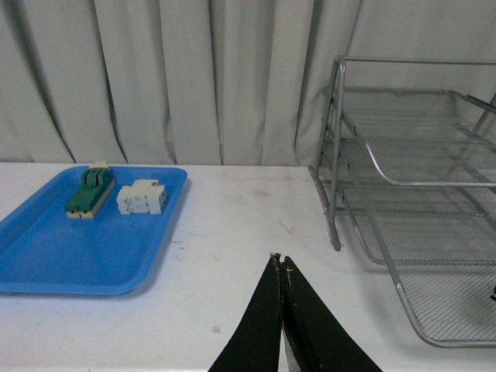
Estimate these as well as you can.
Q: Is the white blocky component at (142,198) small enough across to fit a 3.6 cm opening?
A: no
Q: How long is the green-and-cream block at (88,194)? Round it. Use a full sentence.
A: The estimated length of the green-and-cream block at (88,194) is 12 cm.
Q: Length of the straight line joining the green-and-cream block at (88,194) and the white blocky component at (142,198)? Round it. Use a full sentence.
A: The green-and-cream block at (88,194) and the white blocky component at (142,198) sit about 11 cm from each other.
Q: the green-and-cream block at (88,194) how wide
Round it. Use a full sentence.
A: The real-world width of the green-and-cream block at (88,194) is close to 6 cm.
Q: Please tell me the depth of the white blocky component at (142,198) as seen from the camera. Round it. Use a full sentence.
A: Judging by eye, the white blocky component at (142,198) is 55 cm from the camera.
